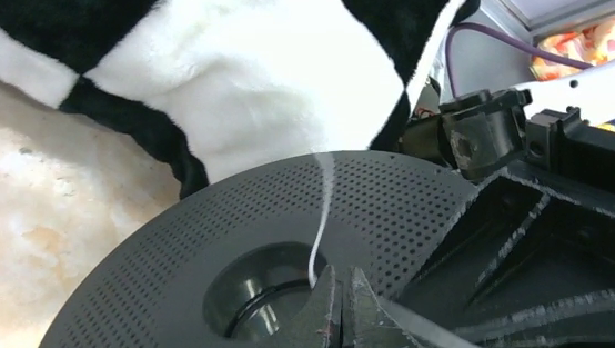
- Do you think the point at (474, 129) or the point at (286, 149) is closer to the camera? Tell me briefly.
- The point at (286, 149) sits closer.
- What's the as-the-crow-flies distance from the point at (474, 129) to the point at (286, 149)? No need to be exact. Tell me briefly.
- I get 9 in.
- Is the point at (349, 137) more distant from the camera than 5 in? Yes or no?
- Yes.
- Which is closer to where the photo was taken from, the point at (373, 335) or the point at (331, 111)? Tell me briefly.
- That would be the point at (373, 335).
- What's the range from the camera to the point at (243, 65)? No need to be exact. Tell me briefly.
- Somewhere near 10 in.
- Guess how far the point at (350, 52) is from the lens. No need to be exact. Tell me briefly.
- Approximately 11 in.
